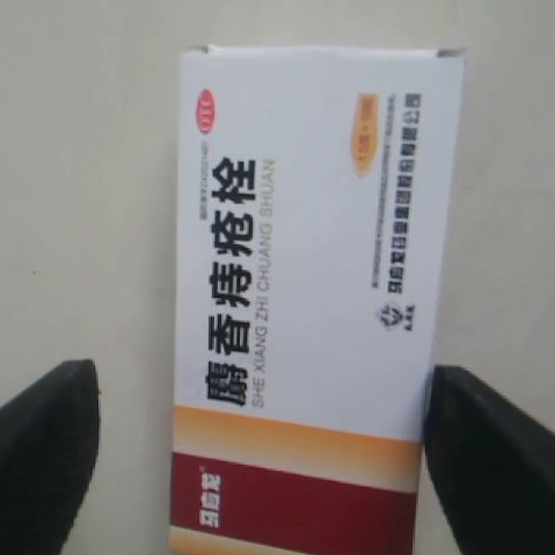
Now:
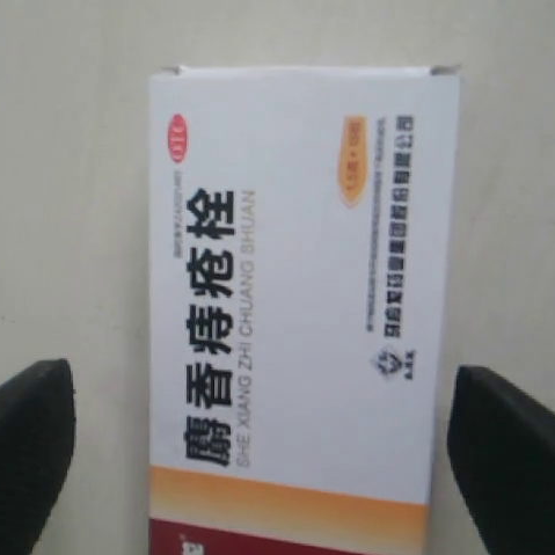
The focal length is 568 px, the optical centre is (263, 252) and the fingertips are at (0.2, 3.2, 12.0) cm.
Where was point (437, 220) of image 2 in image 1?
[439, 189]
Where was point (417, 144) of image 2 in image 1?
[423, 120]
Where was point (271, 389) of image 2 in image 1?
[284, 338]
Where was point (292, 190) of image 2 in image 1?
[308, 160]
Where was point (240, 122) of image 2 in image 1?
[263, 97]
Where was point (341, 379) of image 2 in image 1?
[347, 330]
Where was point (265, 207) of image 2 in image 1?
[284, 176]
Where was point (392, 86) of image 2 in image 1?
[401, 66]
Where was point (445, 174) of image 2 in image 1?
[447, 148]
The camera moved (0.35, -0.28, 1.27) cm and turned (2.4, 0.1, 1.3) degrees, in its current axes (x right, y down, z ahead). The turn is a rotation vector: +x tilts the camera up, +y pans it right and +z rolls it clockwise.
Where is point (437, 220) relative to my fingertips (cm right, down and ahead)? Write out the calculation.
Same point in image 1: (439, 189)
Lens distortion: small
Without the rotation = (439, 189) rotated by (-2.4, -0.1, -1.3) degrees = (436, 209)
Parallax in y = 209 − 220 = -11 px
Pixels from centre = 209 − 252 = -43 px
Depth = (focal length × move down − pixels from centre × move ahead) / parallax = (568 × (-0.28) − (-43) × 1.27) / (-11) = (-159.04 − (-54.61)) / (-11) = -104.43 / (-11) = 9.5 cm
Right of the camera = (x − centre x) × depth / focal length = (437 − 263) × 9.5 / 568 = 2.9 cm
Down from the camera = (y − centre y) × depth / focal length = (220 − 252) × 9.5 / 568 = -0.5 cm
From the fingertips = (right, down, depth) − fingertips = (2.9, -0.5, 9.5) − (0.2, 3.2, 12.0) = (2.7, -3.7, -2.5) cm
Between the fingers? no
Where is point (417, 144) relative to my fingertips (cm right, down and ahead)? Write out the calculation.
Same point in image 1: (423, 120)
Lens distortion: small
Without the rotation = (423, 120) rotated by (-2.4, -0.1, -1.3) degrees = (418, 141)
Parallax in y = 141 − 144 = -3 px, too small to triangulate
Estimated depth ≈ 10.2 cm
Right of the camera = (x − centre x) × depth / focal length = (417 − 263) × 10.2 / 568 = 2.8 cm
Down from the camera = (y − centre y) × depth / focal length = (144 − 252) × 10.2 / 568 = -1.9 cm
From the fingertips = (right, down, depth) − fingertips = (2.8, -1.9, 10.2) − (0.2, 3.2, 12.0) = (2.6, -5.1, -1.8) cm
Between the fingers? no
